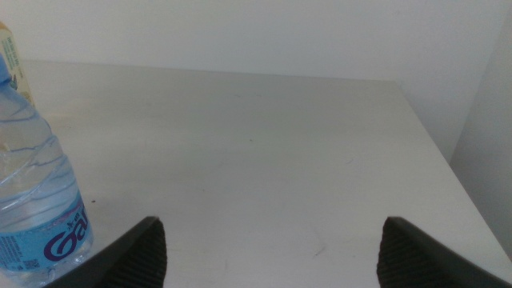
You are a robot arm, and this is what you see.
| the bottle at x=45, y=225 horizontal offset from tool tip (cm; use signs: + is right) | -13.9 |
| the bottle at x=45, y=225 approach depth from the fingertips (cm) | 9.4 |
